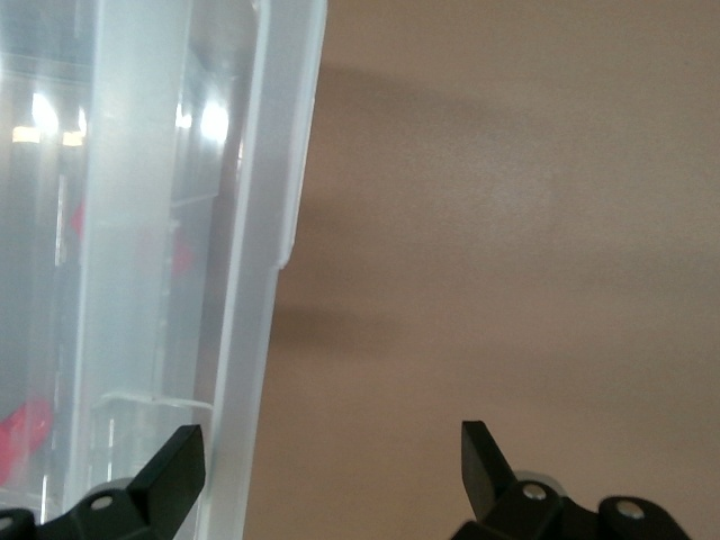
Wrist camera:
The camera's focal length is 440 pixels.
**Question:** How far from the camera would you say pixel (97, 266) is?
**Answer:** 234 mm

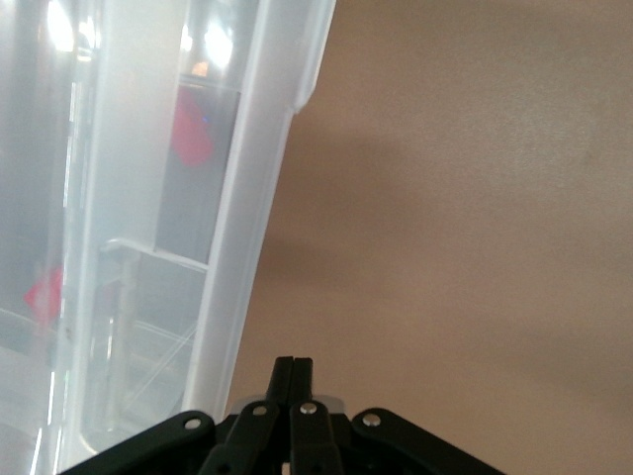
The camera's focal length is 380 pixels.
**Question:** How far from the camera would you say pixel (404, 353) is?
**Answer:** 303 mm

